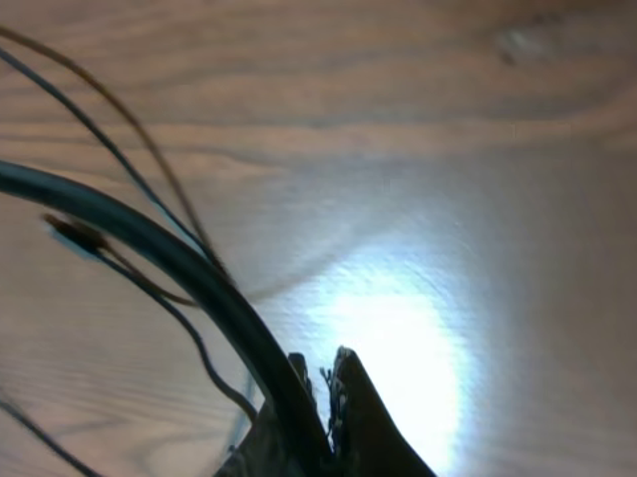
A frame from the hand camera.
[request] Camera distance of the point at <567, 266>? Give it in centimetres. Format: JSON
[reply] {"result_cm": 19.4}
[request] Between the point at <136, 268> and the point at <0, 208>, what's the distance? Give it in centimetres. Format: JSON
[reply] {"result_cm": 11.1}
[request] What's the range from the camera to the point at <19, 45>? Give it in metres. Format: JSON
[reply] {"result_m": 0.242}
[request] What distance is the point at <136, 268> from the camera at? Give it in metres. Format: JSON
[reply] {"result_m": 0.272}
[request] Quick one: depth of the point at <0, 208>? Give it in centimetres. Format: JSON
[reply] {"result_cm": 29.1}
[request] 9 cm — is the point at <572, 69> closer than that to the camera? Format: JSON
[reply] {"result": false}
